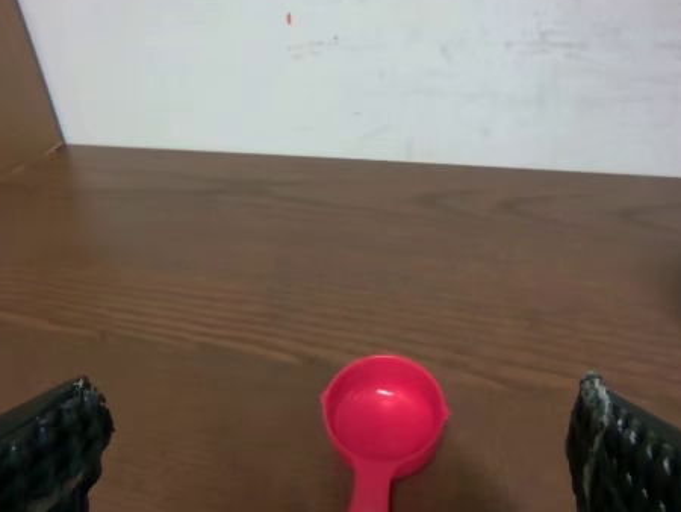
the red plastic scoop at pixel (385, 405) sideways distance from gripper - Right: 1 in.
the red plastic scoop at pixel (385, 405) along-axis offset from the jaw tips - 6 in.
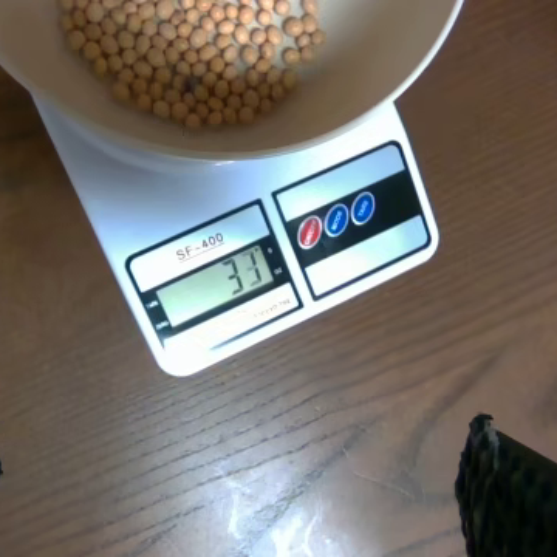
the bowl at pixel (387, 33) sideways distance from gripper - Right: 2 in.
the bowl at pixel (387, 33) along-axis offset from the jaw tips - 5 in.
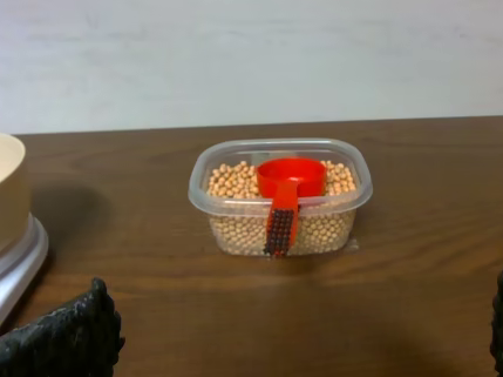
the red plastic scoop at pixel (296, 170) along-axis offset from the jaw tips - 11 in.
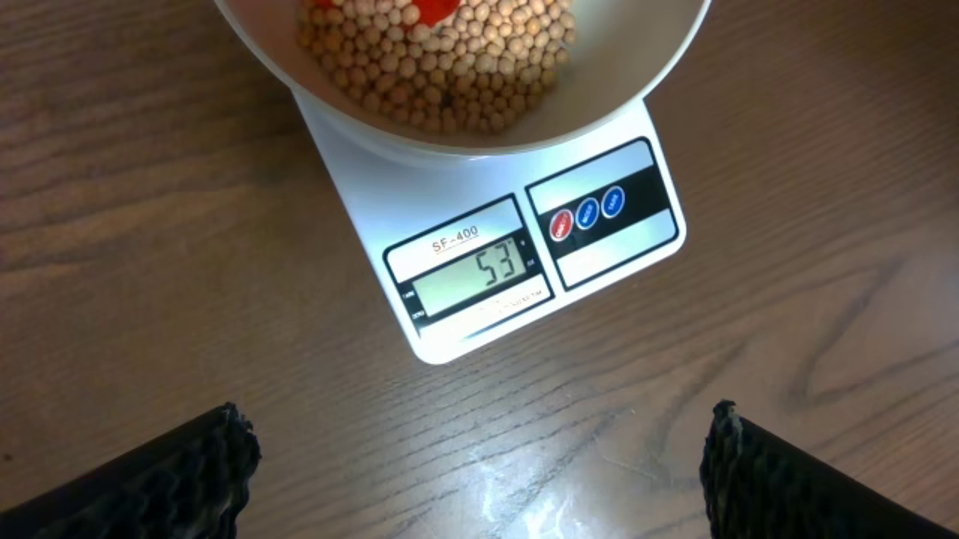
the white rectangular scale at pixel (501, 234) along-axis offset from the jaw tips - 6 in.
